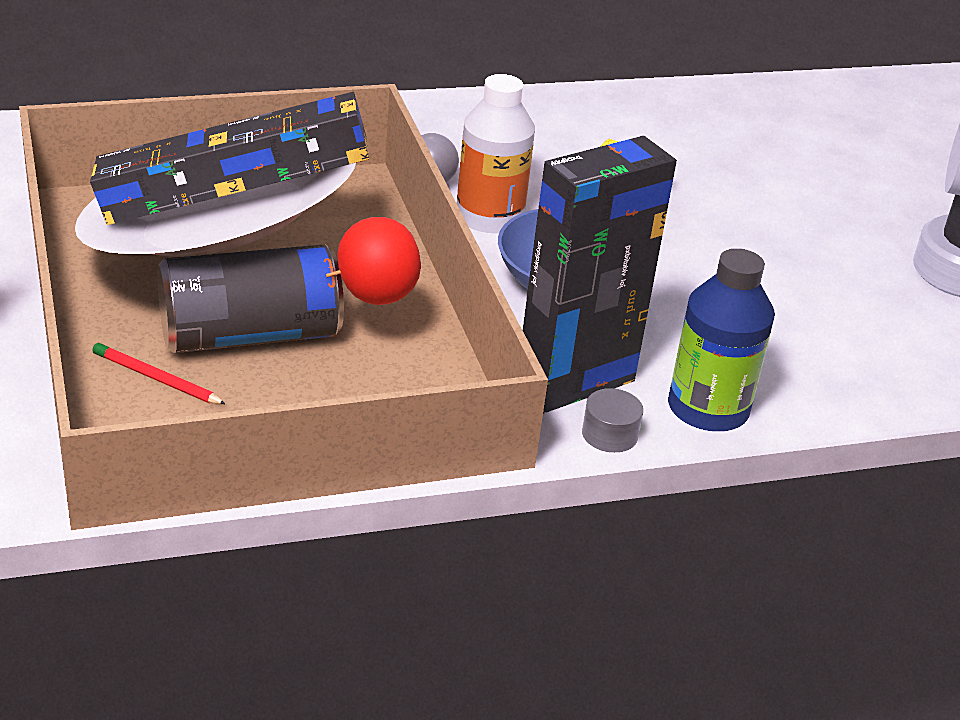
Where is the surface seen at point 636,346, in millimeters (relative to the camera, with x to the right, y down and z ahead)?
(110, -10, 1079)

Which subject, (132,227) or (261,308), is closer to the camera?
(261,308)

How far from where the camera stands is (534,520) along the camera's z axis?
1938 millimetres

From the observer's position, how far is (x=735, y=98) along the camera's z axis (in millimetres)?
1468

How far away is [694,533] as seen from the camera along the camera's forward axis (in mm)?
1945

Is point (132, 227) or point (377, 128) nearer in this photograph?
point (132, 227)

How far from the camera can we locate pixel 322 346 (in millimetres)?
1098

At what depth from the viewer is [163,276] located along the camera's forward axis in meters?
1.042

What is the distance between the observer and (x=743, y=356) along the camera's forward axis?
1.027 metres

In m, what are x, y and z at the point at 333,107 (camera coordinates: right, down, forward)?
(-0.105, -0.181, 1.100)

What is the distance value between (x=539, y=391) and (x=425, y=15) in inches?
87.44

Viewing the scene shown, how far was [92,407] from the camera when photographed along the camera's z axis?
3.357 ft

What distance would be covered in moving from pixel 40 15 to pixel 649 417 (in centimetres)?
220.2

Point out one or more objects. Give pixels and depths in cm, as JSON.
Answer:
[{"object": "pencil", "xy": [156, 374], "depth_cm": 104.6}]

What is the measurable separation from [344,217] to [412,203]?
0.056m

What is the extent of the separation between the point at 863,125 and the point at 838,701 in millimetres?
681

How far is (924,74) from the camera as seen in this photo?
154.6 centimetres

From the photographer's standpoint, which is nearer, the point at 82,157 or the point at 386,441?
the point at 386,441
